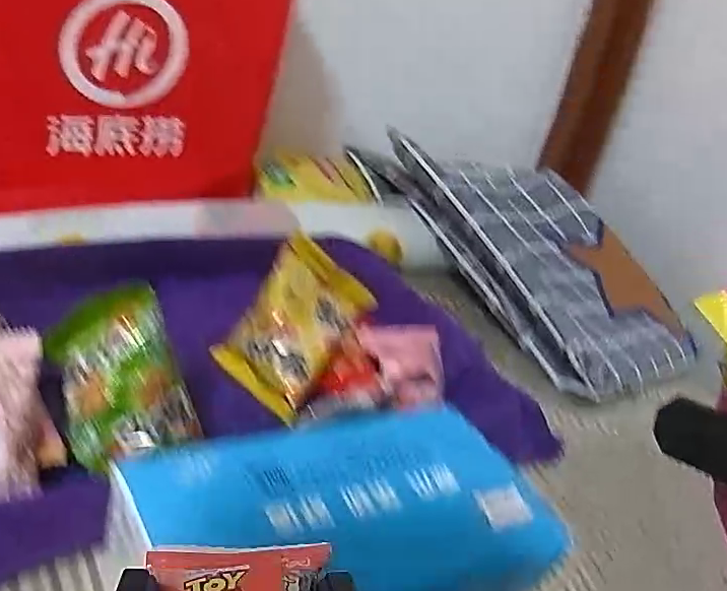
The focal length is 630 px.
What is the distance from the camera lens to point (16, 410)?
0.684 ft

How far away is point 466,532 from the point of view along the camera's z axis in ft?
0.67

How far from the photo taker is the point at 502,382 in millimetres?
349

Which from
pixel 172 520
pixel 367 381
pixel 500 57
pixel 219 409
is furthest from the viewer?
pixel 500 57

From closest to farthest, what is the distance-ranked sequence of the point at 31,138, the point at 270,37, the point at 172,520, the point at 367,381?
1. the point at 172,520
2. the point at 367,381
3. the point at 31,138
4. the point at 270,37

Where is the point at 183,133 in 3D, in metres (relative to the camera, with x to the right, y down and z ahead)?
(-0.124, -0.121, 0.429)

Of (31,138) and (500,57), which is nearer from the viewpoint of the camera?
(31,138)

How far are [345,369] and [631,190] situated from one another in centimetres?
55.9

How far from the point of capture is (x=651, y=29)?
2.233ft

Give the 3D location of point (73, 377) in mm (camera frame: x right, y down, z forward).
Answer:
(-118, 31, 235)

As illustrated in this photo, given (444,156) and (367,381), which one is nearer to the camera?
(367,381)

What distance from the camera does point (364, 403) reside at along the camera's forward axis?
253 millimetres

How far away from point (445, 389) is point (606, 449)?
0.13 m

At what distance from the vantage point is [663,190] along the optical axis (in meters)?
0.70

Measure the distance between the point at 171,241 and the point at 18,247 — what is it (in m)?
0.10

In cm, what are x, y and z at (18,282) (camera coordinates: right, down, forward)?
(-20.3, -1.5, 33.5)

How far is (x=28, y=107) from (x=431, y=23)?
421 millimetres

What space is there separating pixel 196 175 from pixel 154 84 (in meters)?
0.08

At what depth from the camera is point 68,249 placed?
0.35m

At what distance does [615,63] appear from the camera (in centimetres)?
71.7

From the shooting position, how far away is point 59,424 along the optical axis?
0.769 ft

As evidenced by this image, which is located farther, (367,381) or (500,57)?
(500,57)

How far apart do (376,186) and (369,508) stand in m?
0.44
